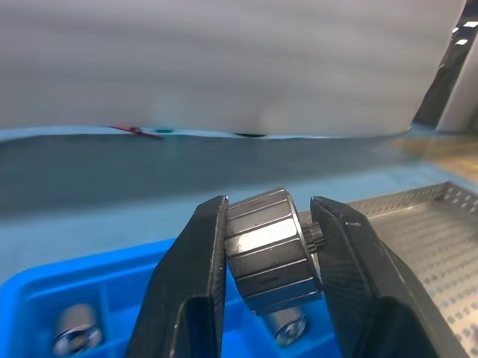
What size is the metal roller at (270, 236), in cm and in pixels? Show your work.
Real size ~ 3.6 cm
Endpoints: (257, 196), (294, 306)
Size in pixels = sqrt((294 - 257)**2 + (306 - 196)**2) = 116 px
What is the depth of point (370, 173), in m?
0.610
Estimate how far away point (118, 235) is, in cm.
34.7
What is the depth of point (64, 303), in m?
0.214
